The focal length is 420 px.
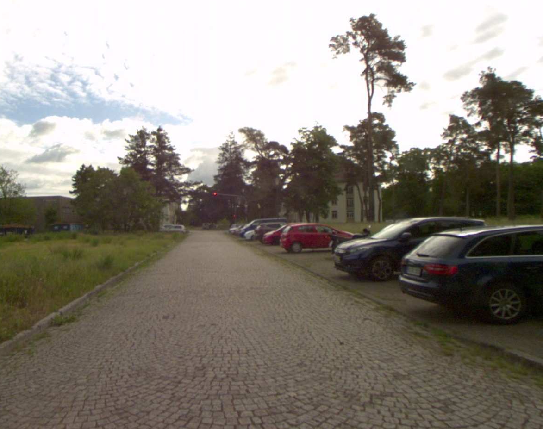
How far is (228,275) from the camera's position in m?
13.6

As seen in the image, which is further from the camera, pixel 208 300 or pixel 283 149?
pixel 283 149

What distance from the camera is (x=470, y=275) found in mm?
6752

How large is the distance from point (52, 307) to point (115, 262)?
22.9 feet

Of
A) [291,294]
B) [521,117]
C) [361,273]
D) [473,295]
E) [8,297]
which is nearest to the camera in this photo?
[473,295]

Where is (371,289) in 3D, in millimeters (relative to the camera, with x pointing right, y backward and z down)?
(2362, -10974, 1898)

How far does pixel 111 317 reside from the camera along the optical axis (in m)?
7.66

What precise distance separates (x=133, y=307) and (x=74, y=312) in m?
1.21

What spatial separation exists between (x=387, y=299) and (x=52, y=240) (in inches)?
1491

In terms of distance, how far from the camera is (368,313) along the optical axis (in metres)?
8.51

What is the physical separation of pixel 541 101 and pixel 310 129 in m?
31.3

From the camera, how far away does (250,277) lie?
12795 millimetres

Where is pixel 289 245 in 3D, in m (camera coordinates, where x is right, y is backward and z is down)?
(0.70, -21.45, 1.55)

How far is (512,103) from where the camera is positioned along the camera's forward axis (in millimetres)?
58426

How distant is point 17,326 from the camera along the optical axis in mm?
5888

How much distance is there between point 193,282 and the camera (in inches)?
458

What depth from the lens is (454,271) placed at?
685cm

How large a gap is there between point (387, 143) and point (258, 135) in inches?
945

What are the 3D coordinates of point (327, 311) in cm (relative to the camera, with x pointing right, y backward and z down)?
(99, -836, 188)

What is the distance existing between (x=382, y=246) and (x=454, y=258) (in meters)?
4.62

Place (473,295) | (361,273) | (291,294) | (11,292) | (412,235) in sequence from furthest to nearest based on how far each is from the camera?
(412,235) > (361,273) > (291,294) > (11,292) > (473,295)

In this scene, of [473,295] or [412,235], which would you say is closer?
[473,295]
